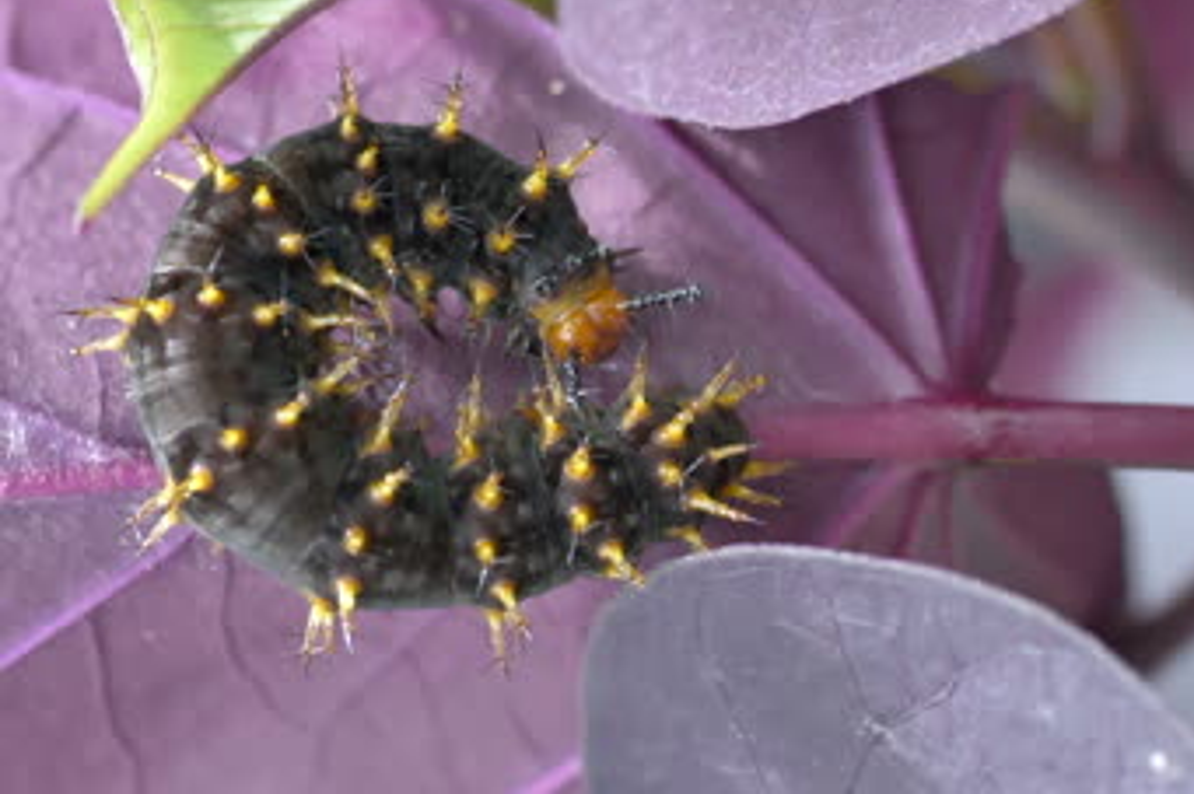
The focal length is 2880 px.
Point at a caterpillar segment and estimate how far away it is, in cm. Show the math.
Position in the image: (348, 428)
Endpoints: (159, 267), (754, 519)
Span in the image = sqrt((754 - 159)^2 + (519 - 267)^2) = 646 px
Real span: about 2.2 cm
Distance from the camera = focal length * real span / span in the image = 2880 * 2.2 / 646 = 9.8 cm
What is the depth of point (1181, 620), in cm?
11.6
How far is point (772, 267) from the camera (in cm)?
9.9
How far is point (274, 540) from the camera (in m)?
0.095
